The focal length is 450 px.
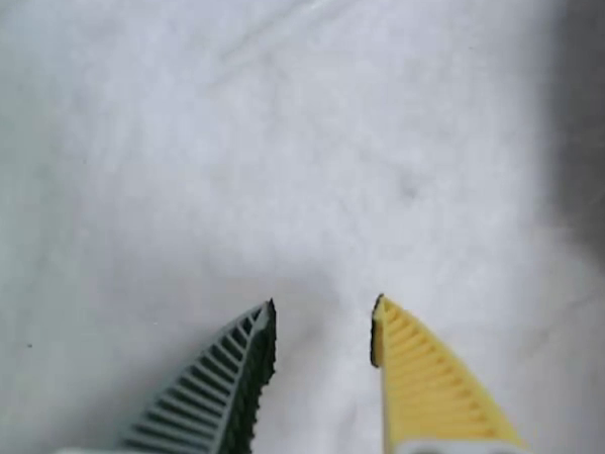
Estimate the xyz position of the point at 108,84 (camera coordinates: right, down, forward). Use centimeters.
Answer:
(-6.8, -5.0, 16.2)

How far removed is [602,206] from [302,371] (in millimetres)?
117

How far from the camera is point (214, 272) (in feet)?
0.497

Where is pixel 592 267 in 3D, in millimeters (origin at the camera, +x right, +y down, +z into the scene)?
(98, 14, 153)

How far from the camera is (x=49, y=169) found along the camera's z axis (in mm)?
156

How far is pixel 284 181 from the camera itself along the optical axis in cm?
15.9

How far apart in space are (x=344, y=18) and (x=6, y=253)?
140 millimetres

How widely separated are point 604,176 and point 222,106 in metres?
0.135

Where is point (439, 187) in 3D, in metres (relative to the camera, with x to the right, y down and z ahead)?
(0.048, -0.014, 0.160)

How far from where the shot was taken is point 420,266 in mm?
155

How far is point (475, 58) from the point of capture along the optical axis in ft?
0.537

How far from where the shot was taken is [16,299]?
0.490 feet

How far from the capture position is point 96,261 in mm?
151

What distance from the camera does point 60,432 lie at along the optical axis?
143 millimetres

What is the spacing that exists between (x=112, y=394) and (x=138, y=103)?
97 millimetres

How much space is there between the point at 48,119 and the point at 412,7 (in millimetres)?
134

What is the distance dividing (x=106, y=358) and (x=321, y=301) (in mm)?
72

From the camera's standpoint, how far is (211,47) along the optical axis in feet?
0.539
